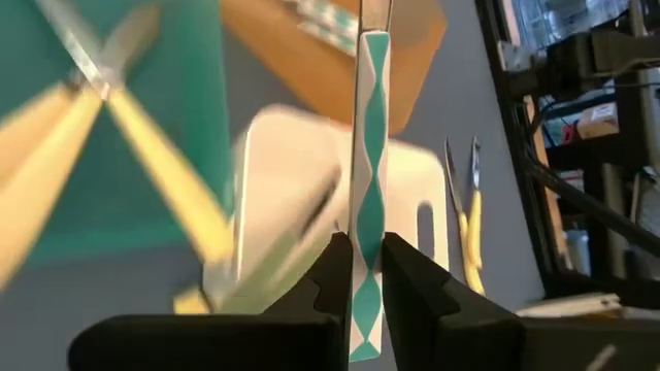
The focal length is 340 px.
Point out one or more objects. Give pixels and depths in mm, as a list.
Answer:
- thin teal-and-white patterned-handled utensil [368, 206]: 93 mm

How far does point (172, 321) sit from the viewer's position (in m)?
0.035

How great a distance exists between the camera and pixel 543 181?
56.3 centimetres

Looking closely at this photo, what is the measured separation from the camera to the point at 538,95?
55.0cm

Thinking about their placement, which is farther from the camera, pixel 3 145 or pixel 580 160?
pixel 580 160

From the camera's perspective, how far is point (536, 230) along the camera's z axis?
59.0 centimetres

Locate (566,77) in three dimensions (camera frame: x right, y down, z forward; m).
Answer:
(0.354, -0.169, 0.499)

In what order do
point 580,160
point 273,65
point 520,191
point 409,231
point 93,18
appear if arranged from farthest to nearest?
point 580,160, point 520,191, point 409,231, point 273,65, point 93,18

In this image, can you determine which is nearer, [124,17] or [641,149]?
[124,17]

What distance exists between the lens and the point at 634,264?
2.414 feet

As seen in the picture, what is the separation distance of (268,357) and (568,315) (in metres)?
0.653

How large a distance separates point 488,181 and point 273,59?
1.280 ft

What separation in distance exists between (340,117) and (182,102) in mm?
159

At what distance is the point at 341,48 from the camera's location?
35.6 centimetres

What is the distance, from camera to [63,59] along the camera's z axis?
19.1cm

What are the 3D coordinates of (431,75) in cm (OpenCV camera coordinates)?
(13.9, -16.0, 46.8)

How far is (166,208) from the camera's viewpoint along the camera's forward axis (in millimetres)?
235

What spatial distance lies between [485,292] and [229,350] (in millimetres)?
521
